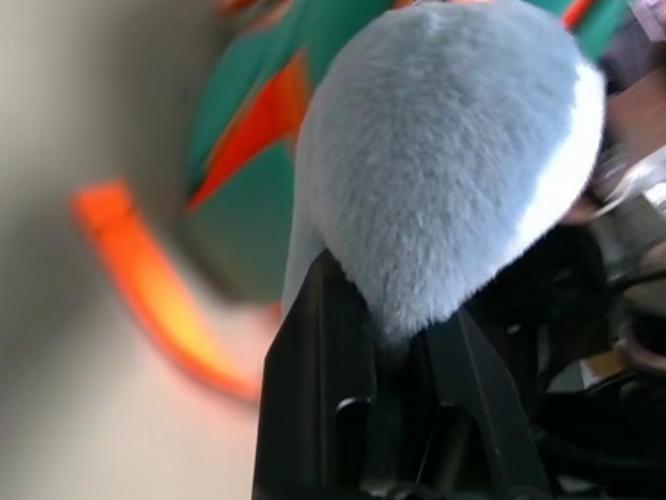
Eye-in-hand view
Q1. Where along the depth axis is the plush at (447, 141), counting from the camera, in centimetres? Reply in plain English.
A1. From the viewpoint of this photo, the plush at (447, 141) is 10.3 cm away.

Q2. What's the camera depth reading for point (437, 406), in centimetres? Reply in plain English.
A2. From the viewpoint of this photo, point (437, 406) is 8.6 cm away.

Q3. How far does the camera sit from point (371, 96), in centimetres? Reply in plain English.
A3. In this image, the depth of point (371, 96) is roughly 10.8 cm.

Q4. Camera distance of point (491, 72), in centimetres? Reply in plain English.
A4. Point (491, 72) appears at a camera distance of 10.5 cm.

